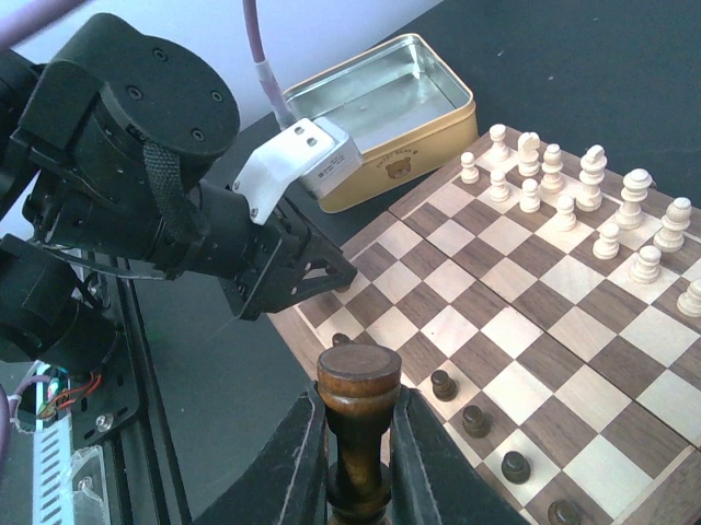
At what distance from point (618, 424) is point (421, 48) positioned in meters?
0.441

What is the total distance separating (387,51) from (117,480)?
53.0cm

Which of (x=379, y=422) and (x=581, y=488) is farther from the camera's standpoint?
(x=581, y=488)

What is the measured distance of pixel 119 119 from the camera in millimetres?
162

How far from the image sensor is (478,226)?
350 mm

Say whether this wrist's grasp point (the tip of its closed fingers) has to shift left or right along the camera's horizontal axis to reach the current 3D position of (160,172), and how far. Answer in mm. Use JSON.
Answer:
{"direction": "left", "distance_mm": 79}

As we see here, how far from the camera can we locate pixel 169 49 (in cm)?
18.1

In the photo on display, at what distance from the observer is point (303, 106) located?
54.6cm

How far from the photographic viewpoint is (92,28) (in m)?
0.163

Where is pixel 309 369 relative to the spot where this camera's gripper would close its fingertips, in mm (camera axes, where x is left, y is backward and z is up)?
(31, -233, -47)

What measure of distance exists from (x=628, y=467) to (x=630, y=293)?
10.9 centimetres

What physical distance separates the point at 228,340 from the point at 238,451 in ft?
0.341

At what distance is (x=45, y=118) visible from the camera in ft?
0.563

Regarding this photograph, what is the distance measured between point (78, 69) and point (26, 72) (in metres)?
0.075

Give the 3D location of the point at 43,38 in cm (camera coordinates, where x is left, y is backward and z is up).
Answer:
(36.3, -50.9, 27.0)

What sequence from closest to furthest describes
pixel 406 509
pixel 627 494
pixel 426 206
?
pixel 406 509 → pixel 627 494 → pixel 426 206

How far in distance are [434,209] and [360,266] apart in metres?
0.082

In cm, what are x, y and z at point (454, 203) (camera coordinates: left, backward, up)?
(-9.4, -37.3, 5.2)

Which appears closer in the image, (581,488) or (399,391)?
(399,391)

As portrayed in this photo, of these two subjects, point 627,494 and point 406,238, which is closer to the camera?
point 627,494

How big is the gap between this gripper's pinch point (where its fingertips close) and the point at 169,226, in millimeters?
150

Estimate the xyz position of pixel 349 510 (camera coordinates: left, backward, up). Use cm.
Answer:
(-0.1, -8.8, -5.1)

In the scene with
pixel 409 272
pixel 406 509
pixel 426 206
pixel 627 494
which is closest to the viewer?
pixel 406 509

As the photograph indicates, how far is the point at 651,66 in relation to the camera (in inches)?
16.72

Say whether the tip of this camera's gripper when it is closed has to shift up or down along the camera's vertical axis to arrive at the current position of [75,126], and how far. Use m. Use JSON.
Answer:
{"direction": "up", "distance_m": 0.090}

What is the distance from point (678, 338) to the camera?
25.3cm

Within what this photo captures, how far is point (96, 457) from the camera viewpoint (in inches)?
14.57
